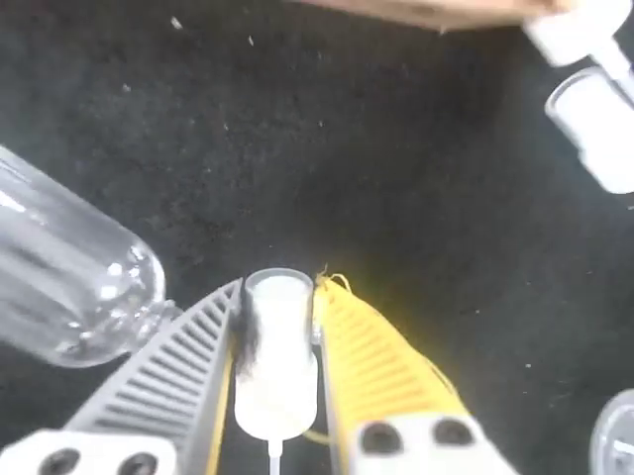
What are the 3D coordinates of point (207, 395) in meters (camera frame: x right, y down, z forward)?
(-0.020, 0.033, 0.091)

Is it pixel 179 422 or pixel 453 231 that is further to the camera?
pixel 453 231

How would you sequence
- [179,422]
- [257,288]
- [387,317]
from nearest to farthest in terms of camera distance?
1. [179,422]
2. [257,288]
3. [387,317]

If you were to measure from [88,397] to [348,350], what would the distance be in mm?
124

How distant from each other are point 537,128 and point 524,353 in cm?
10.3

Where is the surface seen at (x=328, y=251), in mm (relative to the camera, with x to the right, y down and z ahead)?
(8, 8, 173)

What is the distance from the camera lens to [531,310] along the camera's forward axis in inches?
7.86

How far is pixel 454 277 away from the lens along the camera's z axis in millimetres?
187

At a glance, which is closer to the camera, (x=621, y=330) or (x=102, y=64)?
(x=102, y=64)

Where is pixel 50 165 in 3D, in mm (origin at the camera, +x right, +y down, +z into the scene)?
(-82, -21, 145)

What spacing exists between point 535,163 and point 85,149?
0.162 meters

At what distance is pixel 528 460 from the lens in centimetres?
23.2

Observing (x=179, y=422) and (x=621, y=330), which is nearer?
(x=179, y=422)

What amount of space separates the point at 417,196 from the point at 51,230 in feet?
0.403

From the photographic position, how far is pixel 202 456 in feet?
0.273

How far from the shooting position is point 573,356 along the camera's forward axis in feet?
0.700

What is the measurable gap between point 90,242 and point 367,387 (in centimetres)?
9.0

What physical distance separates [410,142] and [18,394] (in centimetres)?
17.4

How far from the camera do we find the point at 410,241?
17.7 centimetres

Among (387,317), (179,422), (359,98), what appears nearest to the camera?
(179,422)

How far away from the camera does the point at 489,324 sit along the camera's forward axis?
7.80 inches

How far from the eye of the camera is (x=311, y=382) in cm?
12.6

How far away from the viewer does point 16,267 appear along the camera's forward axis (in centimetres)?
12.5
